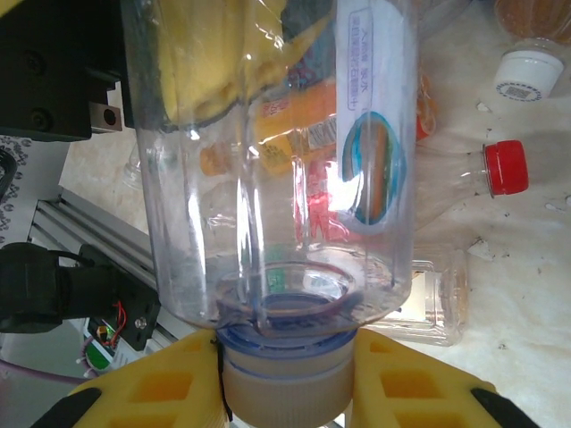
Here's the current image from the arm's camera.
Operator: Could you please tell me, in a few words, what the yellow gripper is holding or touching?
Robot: A clear plastic bottle
Operator: Which of the spot at (494, 128) and the spot at (40, 305) is at the greater distance from the camera?
Robot: the spot at (40, 305)
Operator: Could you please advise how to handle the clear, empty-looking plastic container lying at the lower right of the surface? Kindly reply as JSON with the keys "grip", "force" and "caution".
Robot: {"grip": "hold it by opposite sides", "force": "gentle", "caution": "thin plastic may crush or crack if squeezed"}
Operator: Depth check: is the spot at (421, 244) in front of the spot at (229, 288) from the camera's point of view? Answer yes or no.
Robot: no
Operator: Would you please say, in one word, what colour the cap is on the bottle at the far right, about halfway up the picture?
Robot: Red
